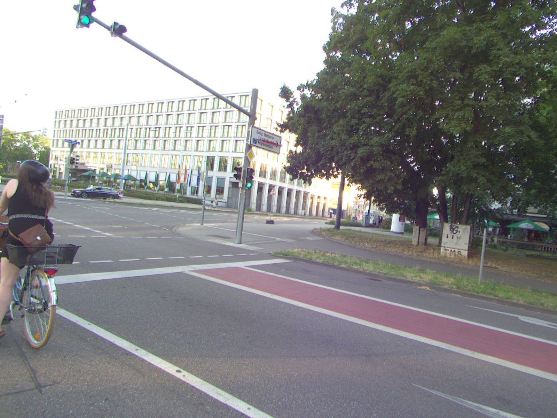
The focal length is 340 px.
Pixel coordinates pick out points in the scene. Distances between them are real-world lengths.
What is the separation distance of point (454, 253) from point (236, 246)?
980cm

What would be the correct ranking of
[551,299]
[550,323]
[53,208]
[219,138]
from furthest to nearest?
1. [219,138]
2. [551,299]
3. [550,323]
4. [53,208]

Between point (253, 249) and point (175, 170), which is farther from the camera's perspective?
point (175, 170)

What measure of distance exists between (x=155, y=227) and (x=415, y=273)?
12.6 metres

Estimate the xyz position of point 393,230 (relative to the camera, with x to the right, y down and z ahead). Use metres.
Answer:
(12.34, 2.23, 36.18)

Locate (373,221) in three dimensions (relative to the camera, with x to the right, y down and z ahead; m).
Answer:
(14.68, 1.91, 52.52)

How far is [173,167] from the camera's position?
81.5 m

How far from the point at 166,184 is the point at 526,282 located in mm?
73927

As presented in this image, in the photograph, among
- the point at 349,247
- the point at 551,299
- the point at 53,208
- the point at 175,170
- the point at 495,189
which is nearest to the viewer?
the point at 53,208

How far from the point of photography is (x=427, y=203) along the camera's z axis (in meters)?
20.8

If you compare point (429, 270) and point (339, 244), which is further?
point (339, 244)

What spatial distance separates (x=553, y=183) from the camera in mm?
15418

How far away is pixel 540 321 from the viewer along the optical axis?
7.02 m

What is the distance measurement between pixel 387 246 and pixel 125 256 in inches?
514

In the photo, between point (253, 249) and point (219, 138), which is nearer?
point (253, 249)

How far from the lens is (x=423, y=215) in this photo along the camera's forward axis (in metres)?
20.8

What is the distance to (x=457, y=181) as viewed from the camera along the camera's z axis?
14908mm

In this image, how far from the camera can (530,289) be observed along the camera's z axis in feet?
33.1

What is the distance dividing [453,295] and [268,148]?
9.38 m

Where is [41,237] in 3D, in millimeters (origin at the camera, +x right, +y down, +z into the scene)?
(-2201, 254, 3338)

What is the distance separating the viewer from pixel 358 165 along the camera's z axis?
14519 mm

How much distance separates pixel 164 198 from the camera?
60.1 metres

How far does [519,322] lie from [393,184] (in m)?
7.84
